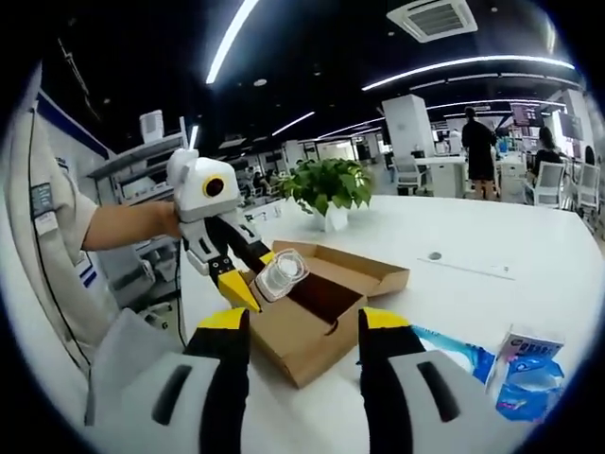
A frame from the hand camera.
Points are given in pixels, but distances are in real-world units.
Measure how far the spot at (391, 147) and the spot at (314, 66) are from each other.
Close to 339.5 cm.

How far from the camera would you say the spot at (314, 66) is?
I'd estimate 260.5 cm.

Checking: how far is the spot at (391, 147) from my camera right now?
Roughly 501.6 cm from the viewpoint.

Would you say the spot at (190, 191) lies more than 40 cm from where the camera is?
no

